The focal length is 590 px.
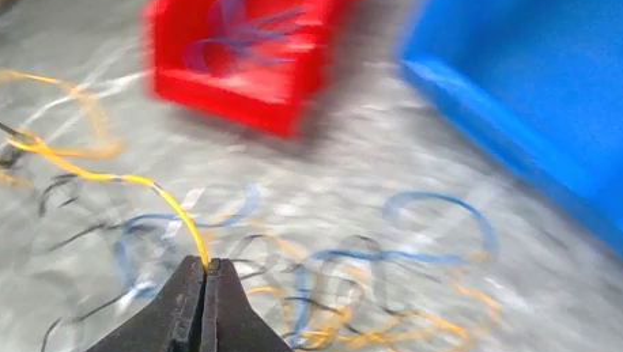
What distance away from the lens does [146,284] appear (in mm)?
417

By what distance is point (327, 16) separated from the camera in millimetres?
418

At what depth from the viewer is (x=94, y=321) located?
16.16 inches

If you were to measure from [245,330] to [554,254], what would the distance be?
0.345 meters

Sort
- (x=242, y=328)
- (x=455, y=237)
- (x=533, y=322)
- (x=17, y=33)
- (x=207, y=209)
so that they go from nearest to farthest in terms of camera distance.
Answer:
1. (x=242, y=328)
2. (x=533, y=322)
3. (x=455, y=237)
4. (x=207, y=209)
5. (x=17, y=33)

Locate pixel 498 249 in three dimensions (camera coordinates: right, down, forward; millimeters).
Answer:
(119, 48, 400)

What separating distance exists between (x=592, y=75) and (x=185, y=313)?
0.407 m

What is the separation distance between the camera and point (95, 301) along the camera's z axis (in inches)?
16.41

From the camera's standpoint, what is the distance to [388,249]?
0.407 m

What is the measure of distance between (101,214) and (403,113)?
0.240m

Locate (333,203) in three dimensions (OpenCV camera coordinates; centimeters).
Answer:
(1.4, 2.0, 42.4)

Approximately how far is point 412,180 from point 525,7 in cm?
15.6

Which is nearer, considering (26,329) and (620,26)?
(26,329)

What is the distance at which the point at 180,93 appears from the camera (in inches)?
16.96

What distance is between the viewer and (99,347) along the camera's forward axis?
8.5 cm

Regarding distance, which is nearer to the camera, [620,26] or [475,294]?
[475,294]

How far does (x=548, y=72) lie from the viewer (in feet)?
1.438

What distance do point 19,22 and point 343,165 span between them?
335mm

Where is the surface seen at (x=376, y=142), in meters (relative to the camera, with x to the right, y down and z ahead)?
(0.045, -0.024, 0.437)

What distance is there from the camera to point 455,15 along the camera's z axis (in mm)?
394

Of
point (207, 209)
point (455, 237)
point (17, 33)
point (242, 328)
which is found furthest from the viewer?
point (17, 33)

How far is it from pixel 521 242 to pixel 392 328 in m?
0.100
